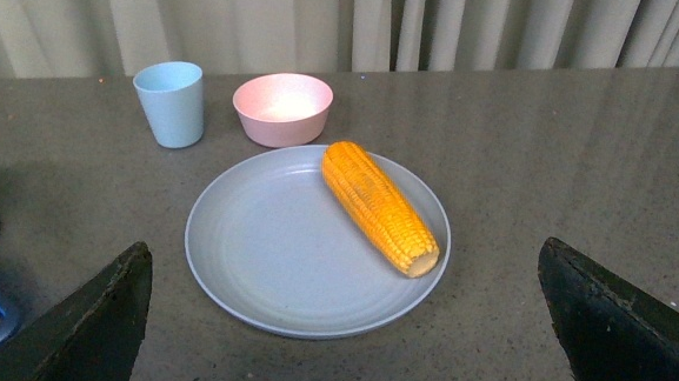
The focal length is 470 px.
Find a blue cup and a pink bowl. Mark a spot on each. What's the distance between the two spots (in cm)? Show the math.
Blue cup: at (170, 104), depth ≈ 51.2 cm
Pink bowl: at (284, 106), depth ≈ 61.1 cm
Offset in the image plane ≈ 12.1 cm
Depth offset = 61.1 − 51.2 = 9.9 cm
Total distance = √(offset in the image plane² + depth offset²) = √(12.1² + 9.9²) = 15.6 cm
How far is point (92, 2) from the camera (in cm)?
69.6
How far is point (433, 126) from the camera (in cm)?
59.1
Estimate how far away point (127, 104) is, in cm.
65.2
